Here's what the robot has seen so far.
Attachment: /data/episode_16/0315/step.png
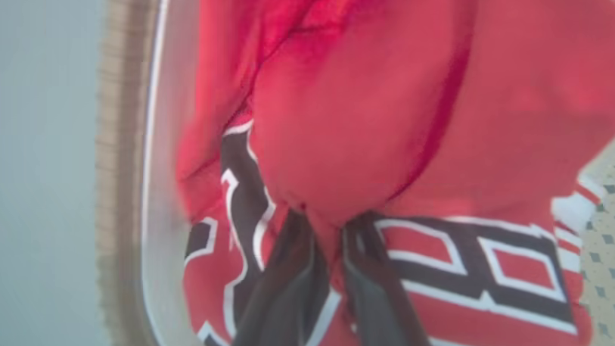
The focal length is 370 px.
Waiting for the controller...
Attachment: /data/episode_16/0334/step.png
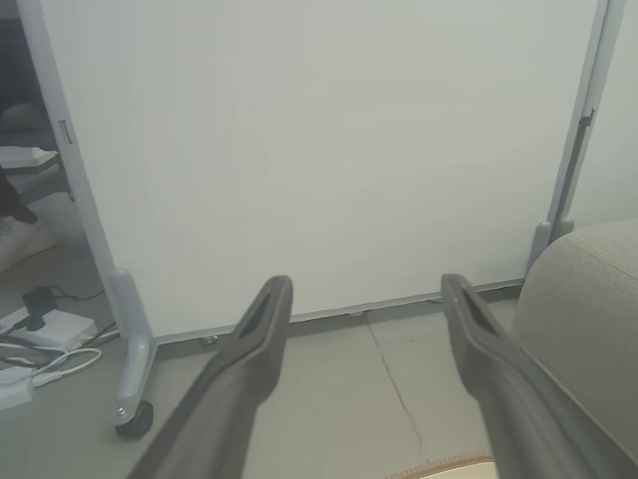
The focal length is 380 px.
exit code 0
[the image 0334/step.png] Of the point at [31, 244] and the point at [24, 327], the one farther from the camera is the point at [31, 244].
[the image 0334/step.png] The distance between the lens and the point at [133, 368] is 722 mm.
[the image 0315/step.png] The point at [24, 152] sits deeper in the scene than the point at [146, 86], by 190 mm.
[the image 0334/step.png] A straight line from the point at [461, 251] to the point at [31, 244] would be 1392 mm long.
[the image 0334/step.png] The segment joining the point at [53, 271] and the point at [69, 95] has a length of 871 mm.
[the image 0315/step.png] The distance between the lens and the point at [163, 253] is 140 mm.
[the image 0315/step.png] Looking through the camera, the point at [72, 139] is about 287 mm away.
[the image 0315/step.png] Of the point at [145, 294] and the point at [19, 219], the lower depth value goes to the point at [145, 294].
